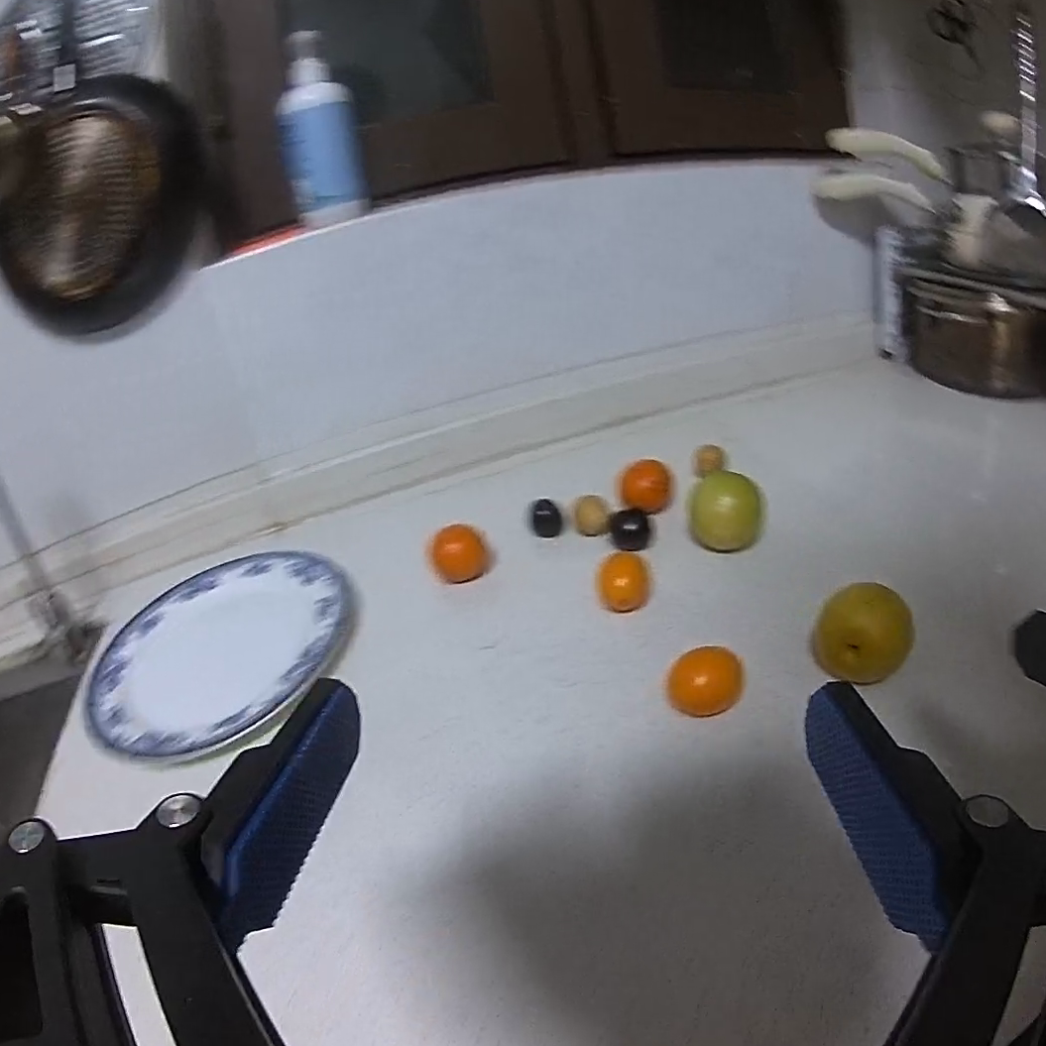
- Pushing it away from the image centre, which direction does the soap bottle @ (316, 117) go: left or right?
[a] left
[b] right
- a
- Should someone behind the camera, looking the same way, grab the yellow fruit @ (862, 640) with their left or right hand if they want to reach across their body?
[a] left
[b] right
- a
- If the two were slid sideways, each keeping its distance from the camera, until they overlapped in the picture, which of the yellow fruit @ (862, 640) or the green fruit @ (724, 502) would be partly hidden?
[a] the yellow fruit
[b] the green fruit
- b
- If the camera faces along -z, as in OpenGL, which would have the smaller z coordinate, the green fruit @ (724, 502) or the yellow fruit @ (862, 640)?
[a] the green fruit
[b] the yellow fruit
- a
- Is pulling the yellow fruit @ (862, 640) to the left in the photo a way to move it away from the soap bottle @ (316, 117)?
[a] yes
[b] no
- b
